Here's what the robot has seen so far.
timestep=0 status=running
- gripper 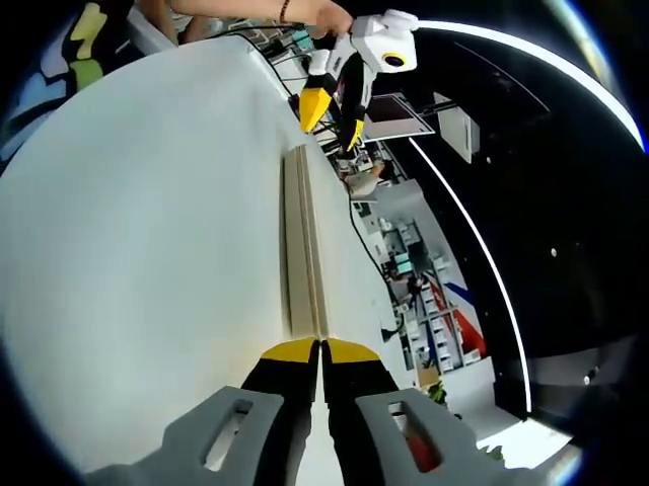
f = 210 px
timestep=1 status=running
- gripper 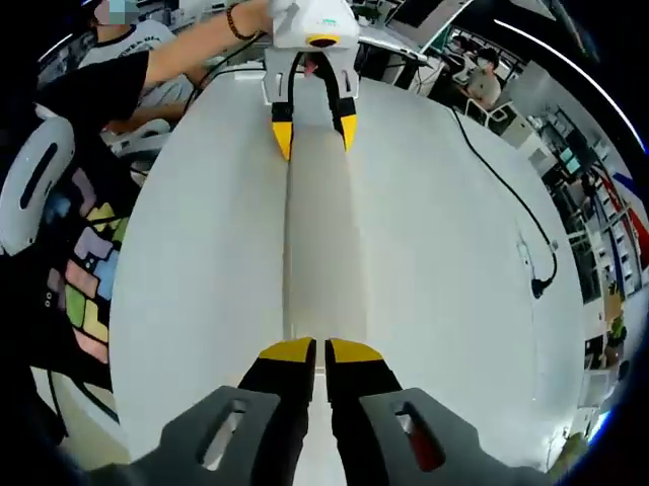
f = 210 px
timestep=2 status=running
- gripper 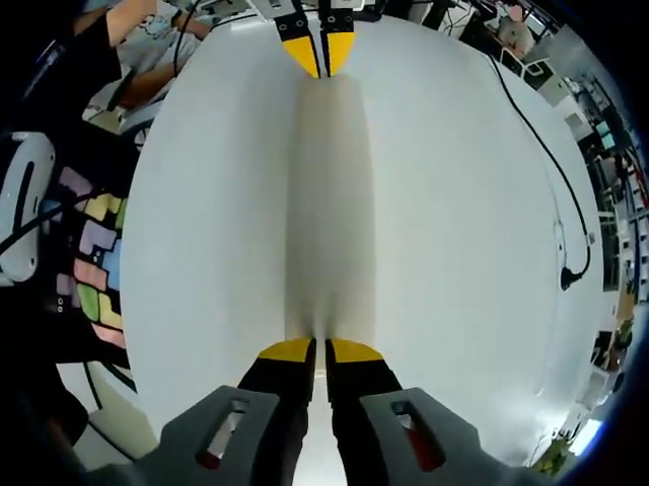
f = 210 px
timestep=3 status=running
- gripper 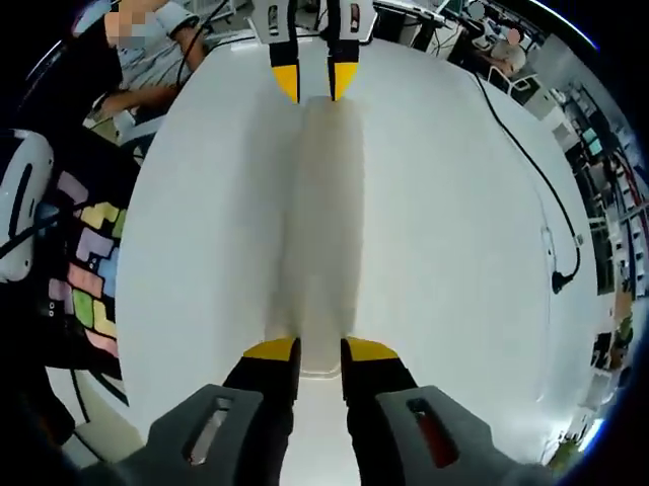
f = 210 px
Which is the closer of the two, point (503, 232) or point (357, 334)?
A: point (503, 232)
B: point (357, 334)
B
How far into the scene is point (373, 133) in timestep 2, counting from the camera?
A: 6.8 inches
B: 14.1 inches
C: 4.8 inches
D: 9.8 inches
A
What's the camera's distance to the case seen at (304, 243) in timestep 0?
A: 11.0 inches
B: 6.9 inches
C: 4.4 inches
B
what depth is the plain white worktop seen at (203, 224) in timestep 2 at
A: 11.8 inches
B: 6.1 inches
B
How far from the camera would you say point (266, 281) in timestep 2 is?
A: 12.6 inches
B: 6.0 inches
B
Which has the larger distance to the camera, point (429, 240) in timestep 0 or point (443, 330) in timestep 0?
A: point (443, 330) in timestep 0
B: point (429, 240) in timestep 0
B
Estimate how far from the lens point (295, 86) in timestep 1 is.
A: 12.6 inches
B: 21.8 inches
A
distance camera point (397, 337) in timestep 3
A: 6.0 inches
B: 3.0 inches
A
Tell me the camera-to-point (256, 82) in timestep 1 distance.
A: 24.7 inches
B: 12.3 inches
B
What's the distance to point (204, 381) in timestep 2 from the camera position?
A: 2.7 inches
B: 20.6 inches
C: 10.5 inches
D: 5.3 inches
D
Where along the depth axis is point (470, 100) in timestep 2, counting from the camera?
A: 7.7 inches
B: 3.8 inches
A
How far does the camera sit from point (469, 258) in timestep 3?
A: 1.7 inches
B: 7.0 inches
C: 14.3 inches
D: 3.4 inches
B
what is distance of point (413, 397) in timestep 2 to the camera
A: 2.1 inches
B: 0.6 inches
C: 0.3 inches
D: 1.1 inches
A
